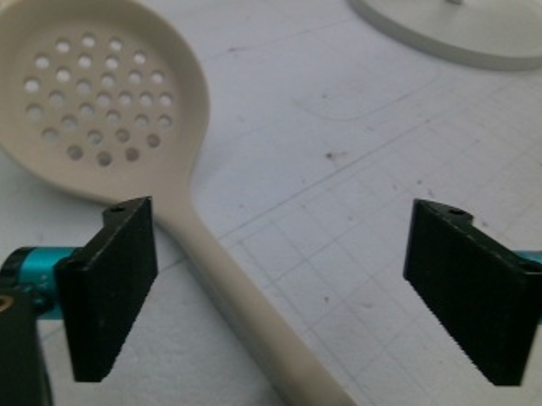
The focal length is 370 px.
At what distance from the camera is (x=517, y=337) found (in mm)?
68

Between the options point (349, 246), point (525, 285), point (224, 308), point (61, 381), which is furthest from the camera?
point (349, 246)

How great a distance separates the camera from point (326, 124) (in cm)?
23.6

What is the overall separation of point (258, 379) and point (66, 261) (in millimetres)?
91

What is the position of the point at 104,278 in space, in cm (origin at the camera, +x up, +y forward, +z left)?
(-1.5, 7.1, 3.3)

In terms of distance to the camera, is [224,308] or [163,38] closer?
[224,308]

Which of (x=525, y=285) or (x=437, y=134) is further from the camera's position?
(x=437, y=134)

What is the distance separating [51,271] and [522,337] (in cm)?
9.0

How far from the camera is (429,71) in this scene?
0.989 ft

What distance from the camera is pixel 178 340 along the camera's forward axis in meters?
0.136

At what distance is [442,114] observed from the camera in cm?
26.6

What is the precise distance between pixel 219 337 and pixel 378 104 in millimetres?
195

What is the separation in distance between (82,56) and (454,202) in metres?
0.209

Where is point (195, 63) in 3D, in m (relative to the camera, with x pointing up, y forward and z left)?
(0.073, 0.189, 0.039)

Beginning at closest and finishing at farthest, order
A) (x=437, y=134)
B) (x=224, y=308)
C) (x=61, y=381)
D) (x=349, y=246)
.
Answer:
(x=61, y=381), (x=224, y=308), (x=349, y=246), (x=437, y=134)

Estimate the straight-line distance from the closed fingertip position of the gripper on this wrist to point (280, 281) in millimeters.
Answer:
53

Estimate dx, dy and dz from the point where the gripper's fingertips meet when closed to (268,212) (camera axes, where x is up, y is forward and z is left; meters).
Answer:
(0.003, 0.068, 0.003)

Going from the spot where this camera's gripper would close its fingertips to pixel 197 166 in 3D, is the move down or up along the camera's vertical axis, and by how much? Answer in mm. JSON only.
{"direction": "up", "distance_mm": 27}

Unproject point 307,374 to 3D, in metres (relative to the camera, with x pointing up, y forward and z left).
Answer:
(-0.064, 0.137, -0.013)

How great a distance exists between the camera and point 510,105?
290 millimetres

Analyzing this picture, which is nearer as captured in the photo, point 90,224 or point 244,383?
point 244,383

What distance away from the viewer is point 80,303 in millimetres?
66

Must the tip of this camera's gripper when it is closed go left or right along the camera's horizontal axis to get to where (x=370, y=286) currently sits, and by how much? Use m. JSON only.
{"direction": "right", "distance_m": 0.042}

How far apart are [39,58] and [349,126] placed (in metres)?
0.175

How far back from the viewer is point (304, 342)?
5.70 inches

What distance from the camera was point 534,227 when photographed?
20.9 centimetres

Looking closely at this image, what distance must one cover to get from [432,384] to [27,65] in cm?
21.7
